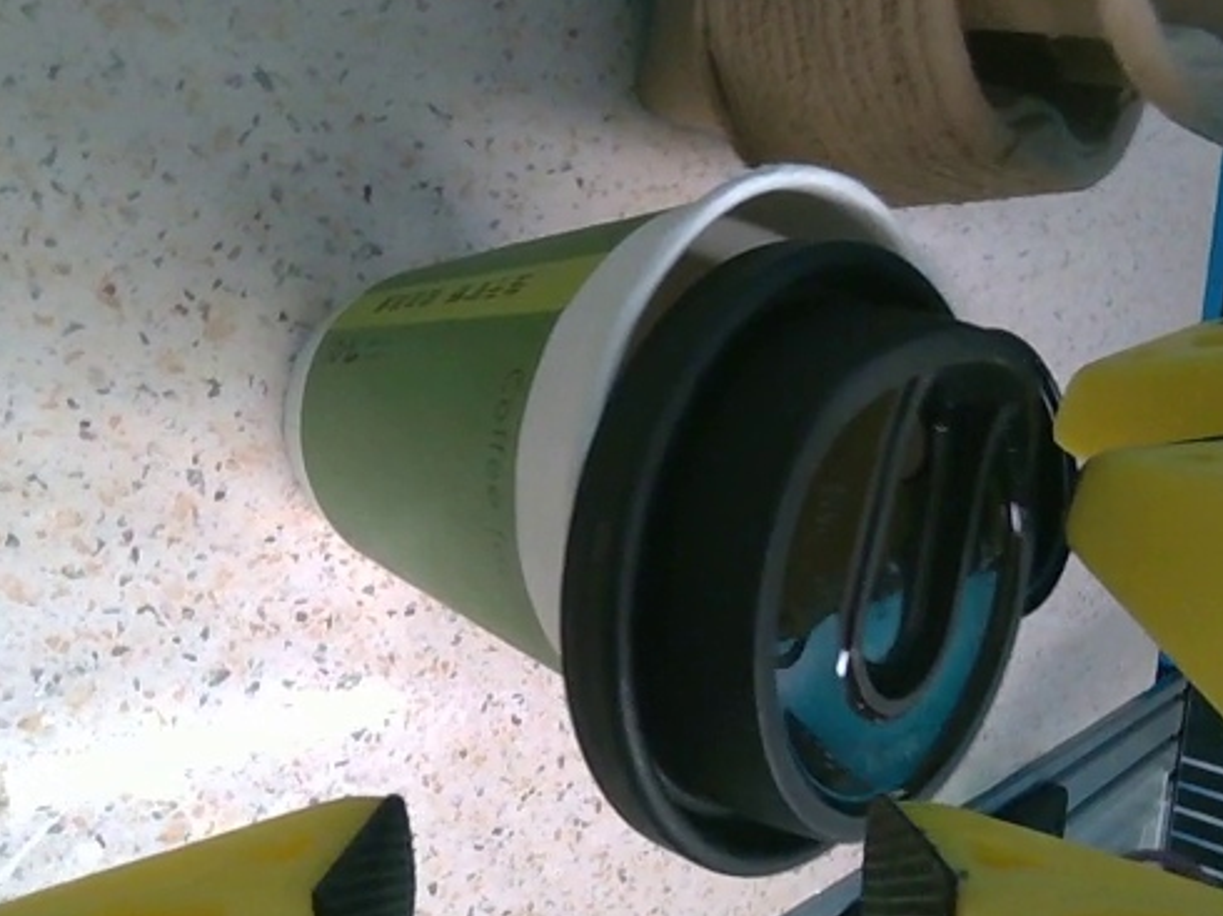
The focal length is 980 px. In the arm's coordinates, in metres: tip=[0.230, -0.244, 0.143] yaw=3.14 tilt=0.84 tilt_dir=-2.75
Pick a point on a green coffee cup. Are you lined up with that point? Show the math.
Green coffee cup: pixel (450, 467)
Going straight down, the gripper lands at: (145, 581)
Error right in the image ≈ 0.018 m
Error up in the image ≈ 0.029 m
Image right, in the arm's axes = (cos(yaw), sin(yaw)) = (cos(3.14), sin(3.14)) = (-1.000, 0.002)
Image up, in the arm's axes = (-sin(yaw), cos(yaw)) = (-0.002, -1.000)
Move = error right × image right + error up × image up = 0.018 × (-1.000, 0.002) + 0.029 × (-0.002, -1.000) = (-0.018, -0.029) m
Goal = tip + move = (0.230, -0.244) + (-0.018, -0.029) = (0.212, -0.273) m
Distance to move = √((-0.018)² + (-0.029)²) = 0.034 m
Lined up (within 0.02 m)? 0.034 ≥ 0.02, so no
